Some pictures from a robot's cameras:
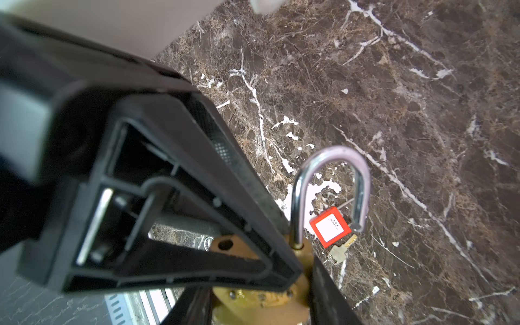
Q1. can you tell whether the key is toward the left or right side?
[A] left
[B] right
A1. [B]

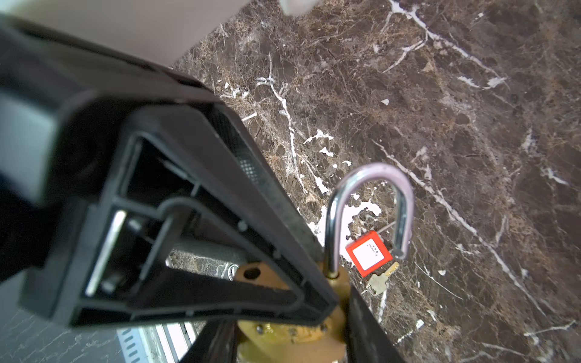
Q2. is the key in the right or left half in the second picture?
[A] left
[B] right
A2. [B]

